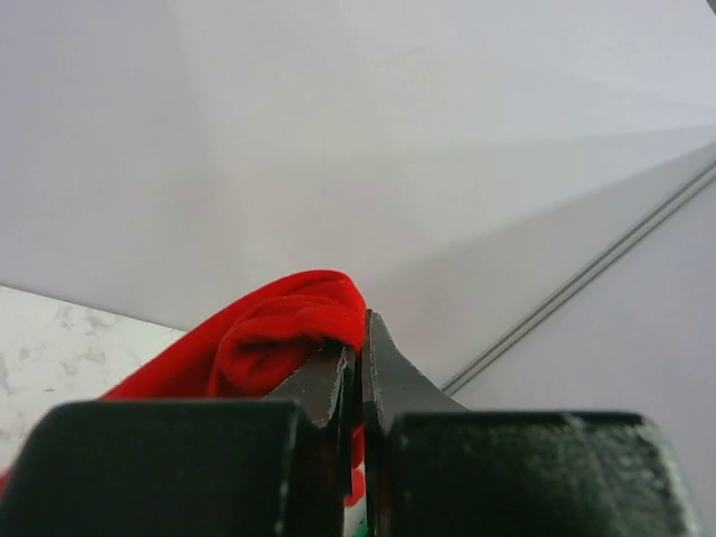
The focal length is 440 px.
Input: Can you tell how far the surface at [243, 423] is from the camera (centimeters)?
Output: 3.3cm
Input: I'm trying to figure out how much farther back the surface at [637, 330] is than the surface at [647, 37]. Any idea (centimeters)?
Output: 20.1cm
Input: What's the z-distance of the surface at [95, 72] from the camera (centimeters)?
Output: 52.8cm
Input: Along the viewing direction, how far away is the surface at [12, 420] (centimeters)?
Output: 57.9cm
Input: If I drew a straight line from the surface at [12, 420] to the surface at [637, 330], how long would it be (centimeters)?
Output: 103.8cm
